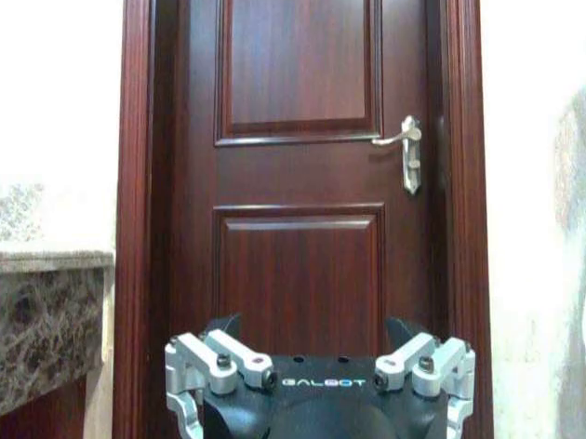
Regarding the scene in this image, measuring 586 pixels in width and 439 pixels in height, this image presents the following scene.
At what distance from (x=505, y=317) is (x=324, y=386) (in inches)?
26.17

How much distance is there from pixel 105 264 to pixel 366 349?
0.63 meters

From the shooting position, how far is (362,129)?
77.9 centimetres

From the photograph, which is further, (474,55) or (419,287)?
(419,287)

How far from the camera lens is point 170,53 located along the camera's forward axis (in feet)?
2.71

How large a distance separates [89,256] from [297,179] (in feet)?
1.58

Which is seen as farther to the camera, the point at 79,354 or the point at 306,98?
the point at 306,98

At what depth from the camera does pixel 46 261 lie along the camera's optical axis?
1.734 ft

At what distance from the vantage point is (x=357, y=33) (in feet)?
2.60

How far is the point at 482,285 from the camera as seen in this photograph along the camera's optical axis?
608 mm

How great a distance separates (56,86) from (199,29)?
0.39m

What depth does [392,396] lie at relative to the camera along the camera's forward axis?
0.12 metres

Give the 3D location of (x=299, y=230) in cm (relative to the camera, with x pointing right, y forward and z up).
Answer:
(2.0, 78.7, -2.1)

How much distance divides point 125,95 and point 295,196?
459 mm

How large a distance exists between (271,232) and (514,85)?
61.4 centimetres

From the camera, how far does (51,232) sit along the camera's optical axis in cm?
76.1

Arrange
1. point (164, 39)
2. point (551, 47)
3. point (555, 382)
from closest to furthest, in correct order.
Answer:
point (555, 382) → point (551, 47) → point (164, 39)

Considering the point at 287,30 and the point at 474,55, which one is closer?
the point at 474,55

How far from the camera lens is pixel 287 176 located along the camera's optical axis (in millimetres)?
797

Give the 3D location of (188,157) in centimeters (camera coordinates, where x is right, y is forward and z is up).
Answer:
(-28.6, 83.3, 12.7)

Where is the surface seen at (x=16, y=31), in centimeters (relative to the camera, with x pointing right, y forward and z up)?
(-75.5, 84.2, 38.6)

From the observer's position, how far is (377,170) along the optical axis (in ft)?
2.52

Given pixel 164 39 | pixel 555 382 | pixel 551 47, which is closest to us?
pixel 555 382
